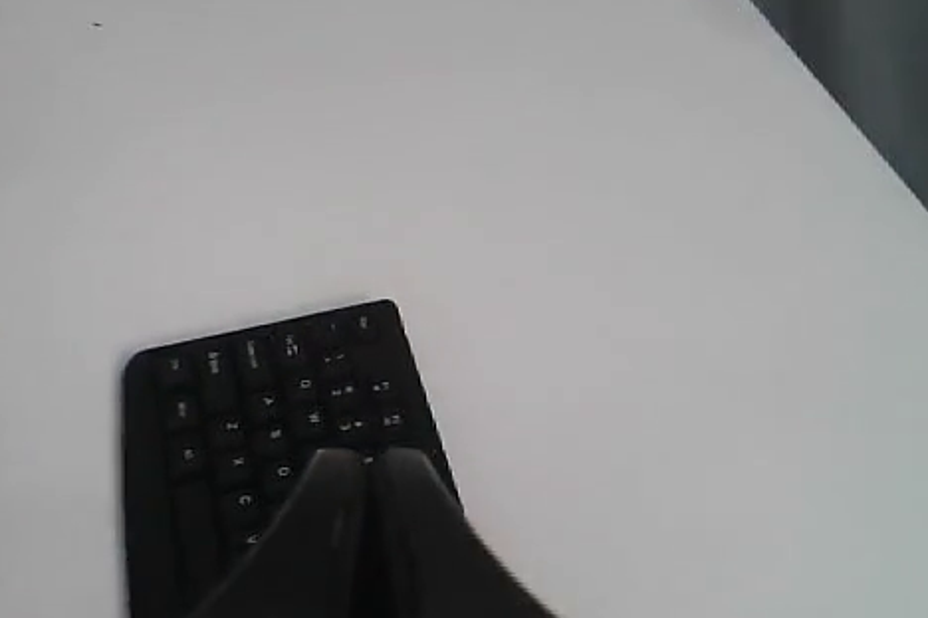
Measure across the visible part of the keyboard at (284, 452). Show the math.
Physical size ≈ 14.5 cm
Endpoints: (124, 504), (428, 406)
Apparent size = sqrt((428 - 124)^2 + (504 - 406)^2) = 319 px
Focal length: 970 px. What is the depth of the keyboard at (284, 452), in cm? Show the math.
Distance from the camera = focal length * physical size / apparent size = 970 * 14.5 / 319 = 44.1 cm
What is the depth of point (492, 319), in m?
0.52
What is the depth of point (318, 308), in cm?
52.0
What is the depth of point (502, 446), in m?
0.47
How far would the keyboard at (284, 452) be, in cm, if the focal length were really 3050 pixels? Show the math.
Distance from the camera = focal length * physical size / apparent size = 3050 * 14.5 / 319 = 138.6 cm
